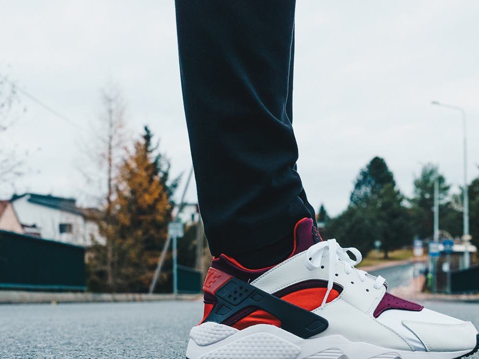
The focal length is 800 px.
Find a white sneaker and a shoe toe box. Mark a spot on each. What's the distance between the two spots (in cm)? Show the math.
White sneaker: pixel (319, 315), depth ≈ 81.2 cm
Shoe toe box: pixel (431, 330), depth ≈ 81.4 cm
Difference in the image plane ≈ 11.5 cm
Depth difference = 81.4 - 81.2 = 0.2 cm
Total distance = √(difference in the image plane² + depth difference²) = √(11.5² + 0.2²) = 11.5 cm
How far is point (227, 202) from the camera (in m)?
0.813
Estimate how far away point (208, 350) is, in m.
0.806
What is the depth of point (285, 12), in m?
0.809
